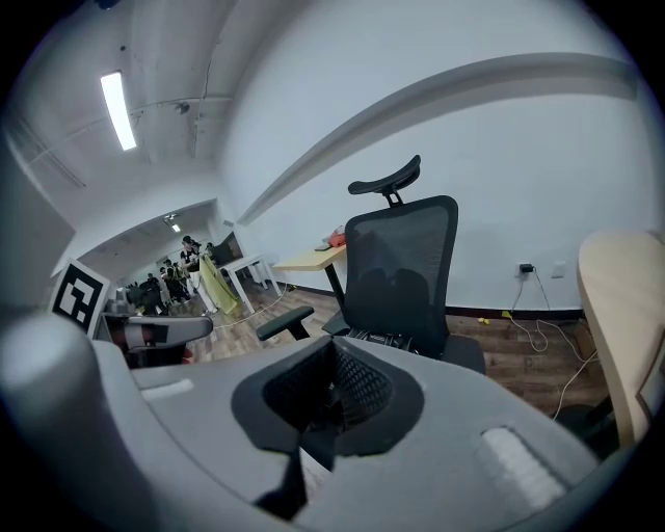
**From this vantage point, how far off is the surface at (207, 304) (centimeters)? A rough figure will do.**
I'd estimate 249 centimeters.

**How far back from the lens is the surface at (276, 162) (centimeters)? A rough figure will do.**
The depth is 133 centimeters.

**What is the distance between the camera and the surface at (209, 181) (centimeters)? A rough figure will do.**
244 centimeters from the camera.

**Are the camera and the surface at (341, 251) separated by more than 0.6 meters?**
yes

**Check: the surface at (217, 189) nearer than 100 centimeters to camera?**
no

